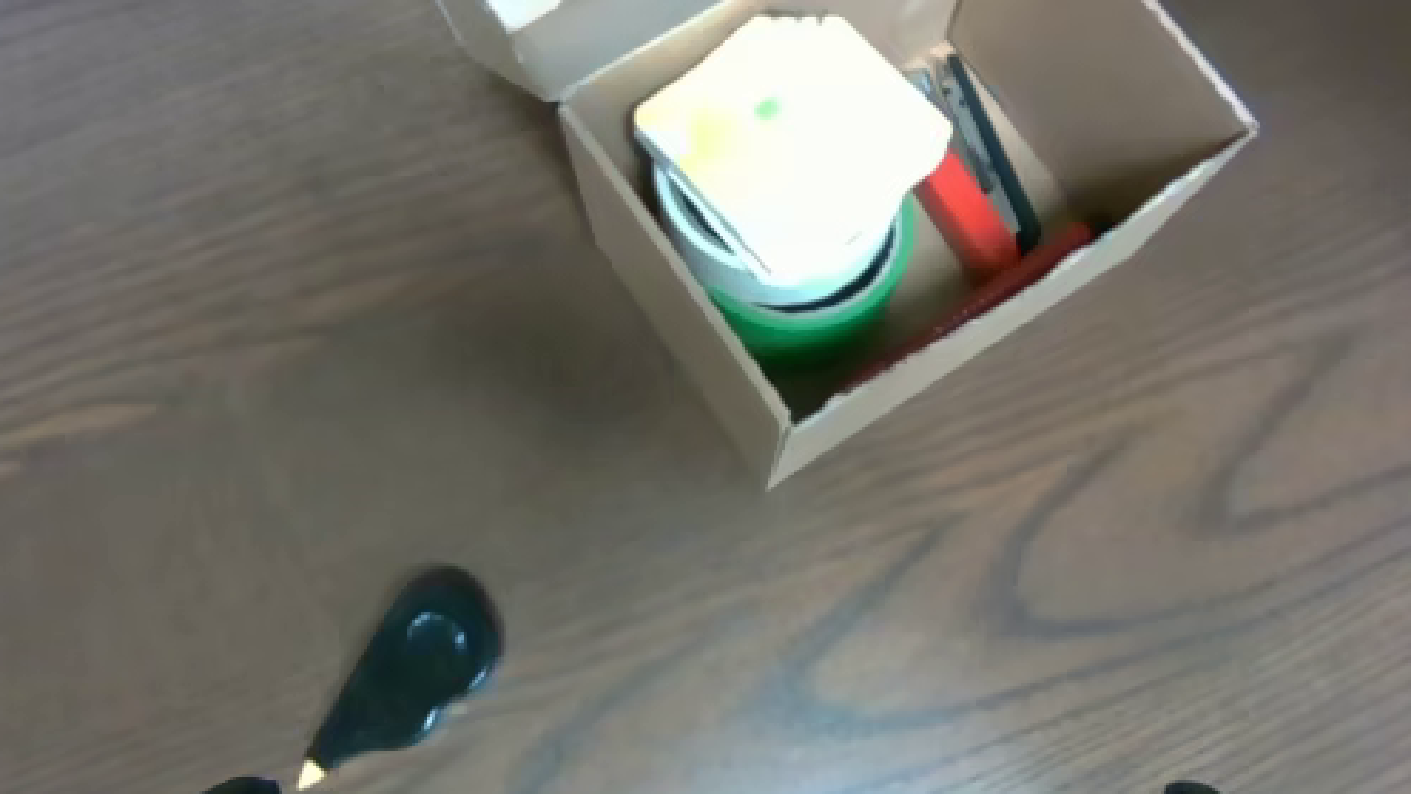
Which way should the box at column 1122, row 123 be pushed to move it toward the middle of the photo, left or right?
=> left
If this photo were rotated 180 degrees, which would then sit nearer the top edge, the tape roll at column 718, row 268 or the small yellow spiral notepad at column 795, row 132?
=> the tape roll
